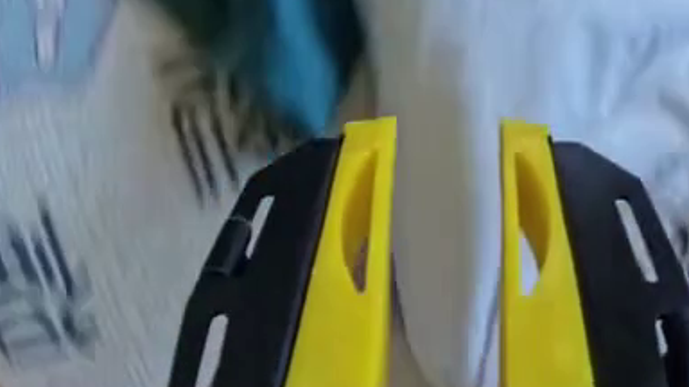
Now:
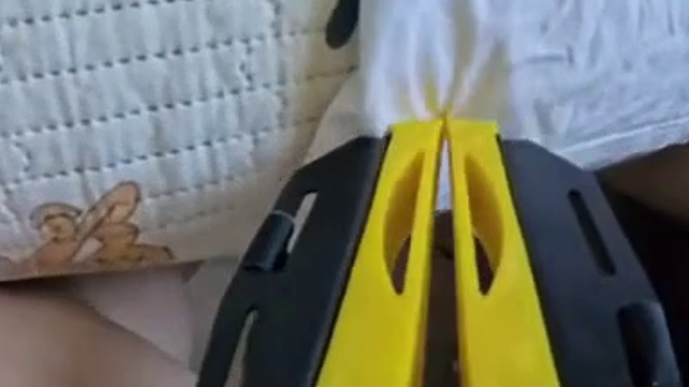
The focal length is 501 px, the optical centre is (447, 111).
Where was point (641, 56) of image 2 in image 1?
out of view
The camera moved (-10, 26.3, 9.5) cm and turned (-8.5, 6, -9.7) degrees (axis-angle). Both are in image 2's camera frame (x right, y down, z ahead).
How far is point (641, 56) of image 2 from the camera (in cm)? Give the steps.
Match in image 1: out of view, so can't triangulate
Depth by eye ~ 22.0 cm
